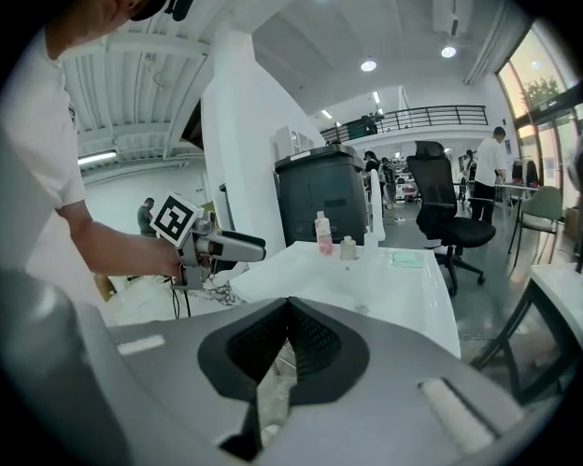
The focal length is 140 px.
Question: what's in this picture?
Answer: A fisheye view past dark gripper jaws shows a person at left holding a device with a black-and-white marker near a white table, with chairs and other people in a large bright room behind.

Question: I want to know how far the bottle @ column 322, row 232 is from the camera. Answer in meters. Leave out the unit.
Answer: 0.624

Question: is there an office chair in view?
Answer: Yes, there's a black office chair on the right side.

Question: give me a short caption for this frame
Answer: Gripper view of a bright, busy workspace

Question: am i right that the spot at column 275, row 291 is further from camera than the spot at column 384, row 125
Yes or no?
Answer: no

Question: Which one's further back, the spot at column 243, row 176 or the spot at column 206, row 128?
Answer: spot at column 206, row 128

